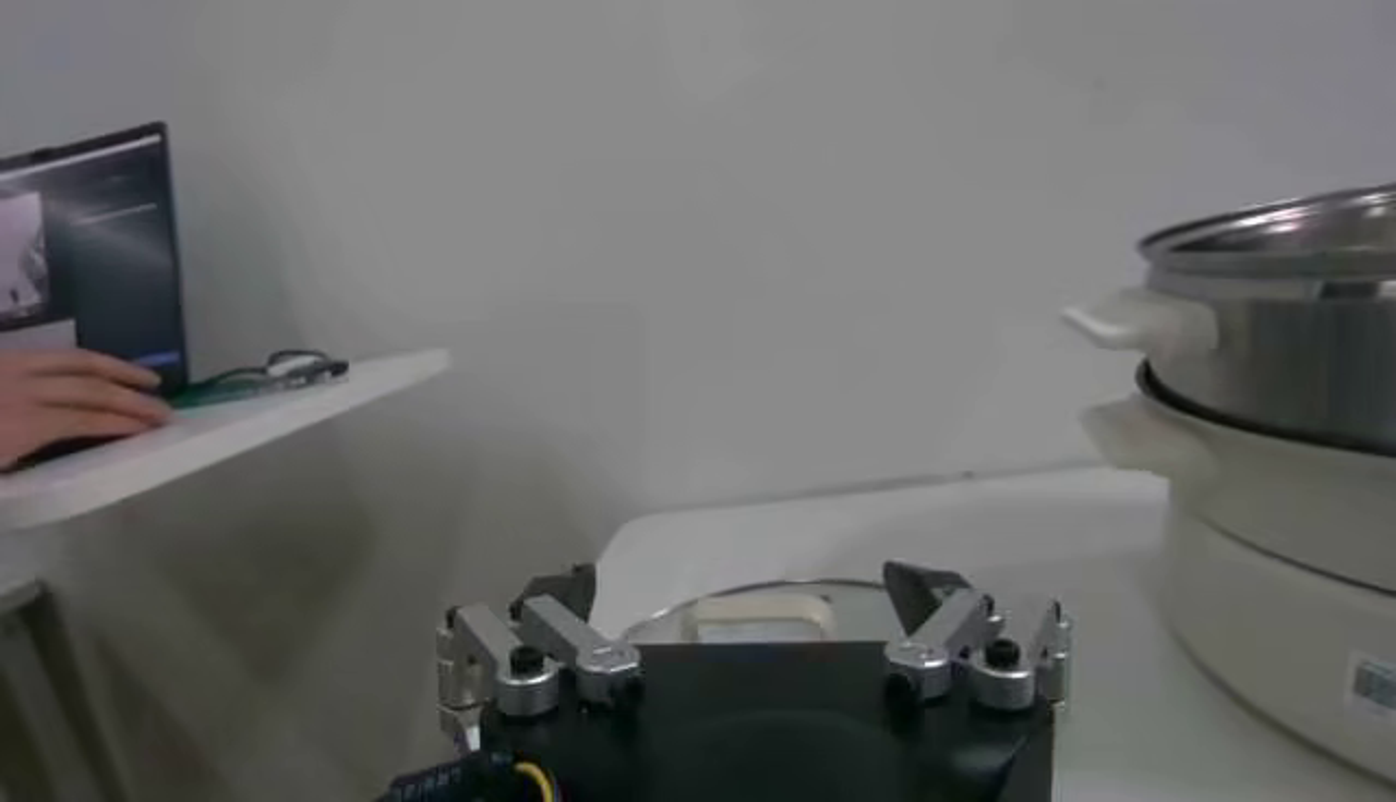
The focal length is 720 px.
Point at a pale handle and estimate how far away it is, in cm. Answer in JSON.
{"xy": [1146, 321], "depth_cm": 31.4}
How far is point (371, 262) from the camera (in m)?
0.720
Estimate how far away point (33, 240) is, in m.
0.698
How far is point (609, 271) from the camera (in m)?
0.685
